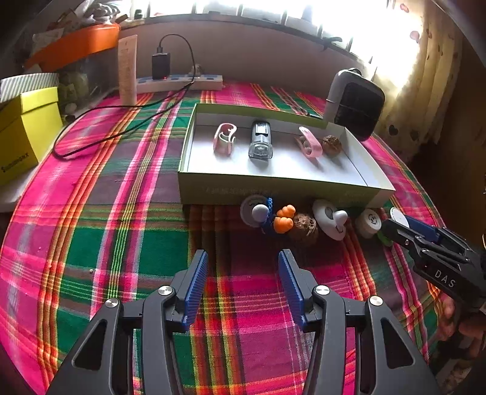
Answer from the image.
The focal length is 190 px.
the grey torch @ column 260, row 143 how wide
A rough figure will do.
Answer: My estimate is 2 centimetres.
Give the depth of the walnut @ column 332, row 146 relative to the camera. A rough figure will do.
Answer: The camera is 23 centimetres from the walnut @ column 332, row 146.
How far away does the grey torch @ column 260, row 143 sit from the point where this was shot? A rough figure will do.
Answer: Approximately 20 centimetres.
